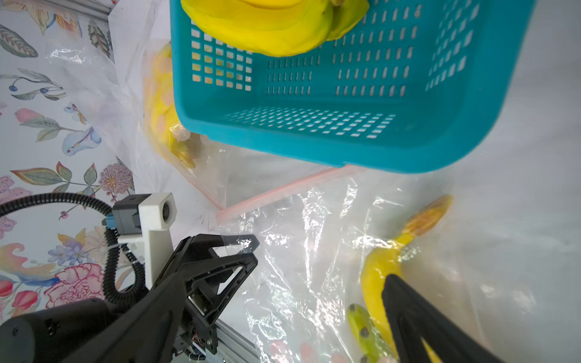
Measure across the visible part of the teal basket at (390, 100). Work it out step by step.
Real size ≈ 25.9 cm
Edges: (174, 86), (507, 86)
Size in the image = 507 − 174 = 333 px
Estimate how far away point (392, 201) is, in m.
0.21
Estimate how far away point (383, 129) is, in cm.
14.0
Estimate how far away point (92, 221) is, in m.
0.62
